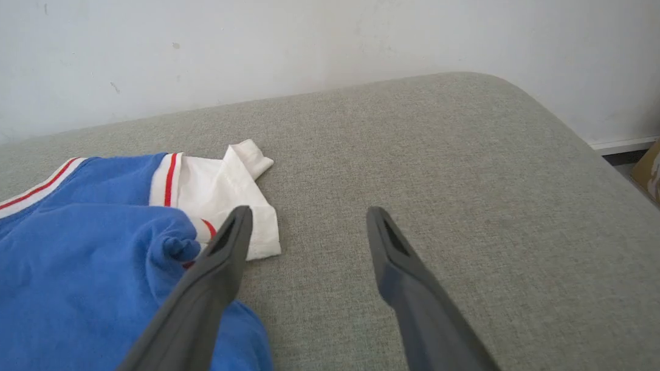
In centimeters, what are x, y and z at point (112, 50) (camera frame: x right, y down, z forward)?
(-31.6, -19.5, 40.2)

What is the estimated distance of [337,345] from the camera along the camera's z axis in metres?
0.164

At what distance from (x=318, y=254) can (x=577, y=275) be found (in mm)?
161

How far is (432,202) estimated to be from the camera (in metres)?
0.229

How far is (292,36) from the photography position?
0.421 metres

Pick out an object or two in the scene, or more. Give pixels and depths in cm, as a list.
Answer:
- pale wall [227, 20]: 39.5 cm

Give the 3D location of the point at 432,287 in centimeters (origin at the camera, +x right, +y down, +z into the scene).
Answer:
(2.5, 2.5, 7.6)

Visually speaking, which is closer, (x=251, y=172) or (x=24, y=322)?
(x=24, y=322)

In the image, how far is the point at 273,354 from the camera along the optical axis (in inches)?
6.37

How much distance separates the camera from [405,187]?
23.8cm

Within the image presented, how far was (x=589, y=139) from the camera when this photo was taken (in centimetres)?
65.0

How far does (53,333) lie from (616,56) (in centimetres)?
79.8

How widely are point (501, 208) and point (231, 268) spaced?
21.0 cm

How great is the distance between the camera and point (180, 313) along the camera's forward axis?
0.065 metres

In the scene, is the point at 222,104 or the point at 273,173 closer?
the point at 273,173

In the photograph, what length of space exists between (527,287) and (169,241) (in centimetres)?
20.9

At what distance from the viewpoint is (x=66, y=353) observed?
152 mm
